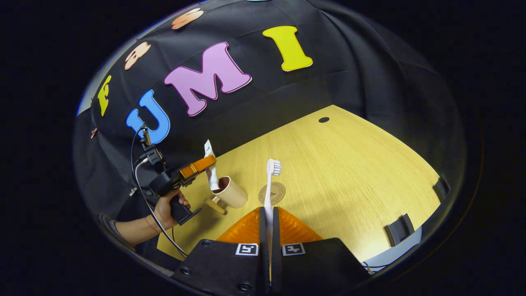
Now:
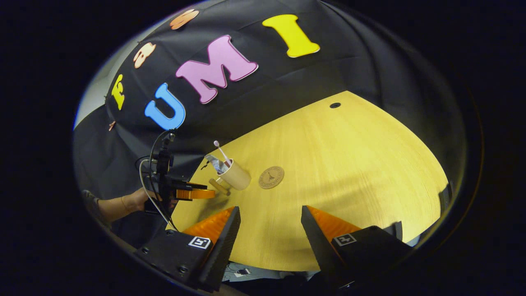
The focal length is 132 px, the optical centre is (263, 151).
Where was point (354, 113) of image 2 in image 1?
[342, 126]
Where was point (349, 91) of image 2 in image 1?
[335, 105]
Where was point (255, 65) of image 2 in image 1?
[249, 78]
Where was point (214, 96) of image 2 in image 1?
[202, 109]
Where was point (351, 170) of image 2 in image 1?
[352, 179]
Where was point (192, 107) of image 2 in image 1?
[178, 120]
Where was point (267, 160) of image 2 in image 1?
[263, 176]
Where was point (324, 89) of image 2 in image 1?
[311, 104]
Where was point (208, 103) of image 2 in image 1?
[196, 115]
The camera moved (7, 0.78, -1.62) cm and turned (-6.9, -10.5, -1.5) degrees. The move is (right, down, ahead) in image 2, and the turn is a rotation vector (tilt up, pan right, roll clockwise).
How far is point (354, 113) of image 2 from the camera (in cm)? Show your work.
Match in image 1: (342, 126)
Lens distortion: too large to triangulate
Depth ≈ 39.4 cm
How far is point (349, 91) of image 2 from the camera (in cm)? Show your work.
Match in image 1: (335, 105)
Lens distortion: too large to triangulate
Depth ≈ 54.1 cm
